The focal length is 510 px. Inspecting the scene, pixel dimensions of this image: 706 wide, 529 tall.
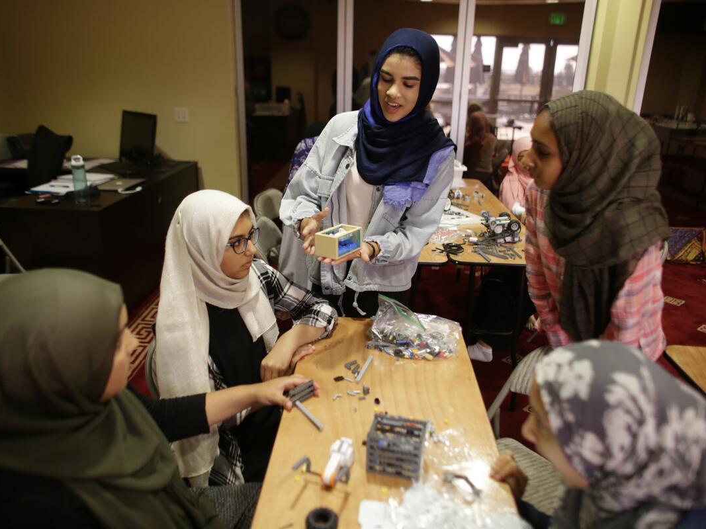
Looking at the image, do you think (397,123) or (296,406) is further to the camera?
(397,123)

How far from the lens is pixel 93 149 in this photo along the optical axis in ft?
15.6

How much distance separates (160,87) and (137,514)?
429 cm

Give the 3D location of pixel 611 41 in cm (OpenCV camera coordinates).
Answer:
(225, -195, 453)

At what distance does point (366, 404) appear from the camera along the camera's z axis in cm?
139

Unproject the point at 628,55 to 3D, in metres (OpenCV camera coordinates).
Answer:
(2.39, -1.82, 4.51)

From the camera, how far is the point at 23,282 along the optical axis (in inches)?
33.2

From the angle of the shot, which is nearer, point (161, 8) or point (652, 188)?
point (652, 188)

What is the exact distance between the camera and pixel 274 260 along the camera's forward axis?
10.3 ft

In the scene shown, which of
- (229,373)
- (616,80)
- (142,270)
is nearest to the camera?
(229,373)

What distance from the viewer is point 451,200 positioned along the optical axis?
3.82m

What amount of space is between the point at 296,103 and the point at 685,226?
4056 millimetres

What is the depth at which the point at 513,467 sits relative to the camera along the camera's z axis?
1.16m

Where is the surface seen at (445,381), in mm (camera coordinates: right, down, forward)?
(268, 339, 1498)

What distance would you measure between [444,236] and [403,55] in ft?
4.62

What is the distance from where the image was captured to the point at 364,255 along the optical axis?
5.61 feet

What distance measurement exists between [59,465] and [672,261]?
17.2 ft

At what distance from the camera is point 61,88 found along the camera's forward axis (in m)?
4.59

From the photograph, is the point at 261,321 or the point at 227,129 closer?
the point at 261,321

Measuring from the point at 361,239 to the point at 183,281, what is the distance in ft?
2.03

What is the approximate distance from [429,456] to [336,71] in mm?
4262

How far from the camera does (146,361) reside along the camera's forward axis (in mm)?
1523

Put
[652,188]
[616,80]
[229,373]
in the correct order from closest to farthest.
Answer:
[652,188] < [229,373] < [616,80]
